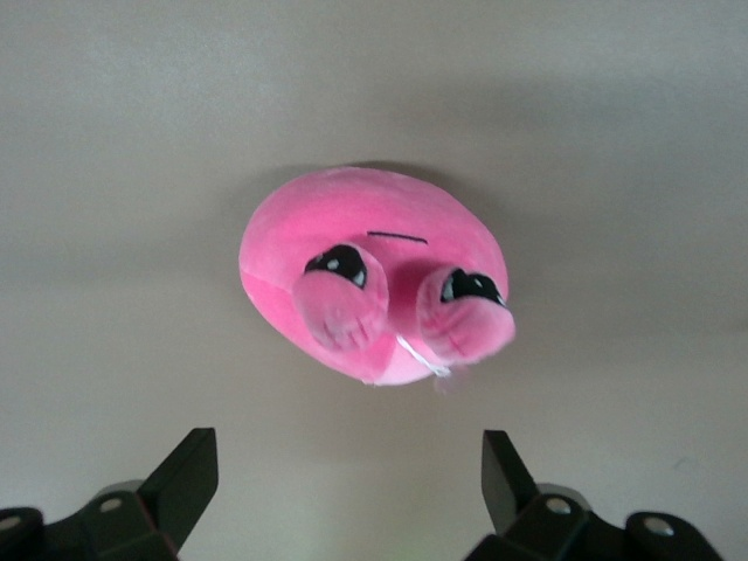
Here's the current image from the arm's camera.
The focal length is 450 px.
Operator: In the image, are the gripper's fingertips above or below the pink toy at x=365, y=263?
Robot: below
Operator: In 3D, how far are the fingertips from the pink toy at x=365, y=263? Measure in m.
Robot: 0.097
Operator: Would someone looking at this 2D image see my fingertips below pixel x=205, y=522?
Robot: no
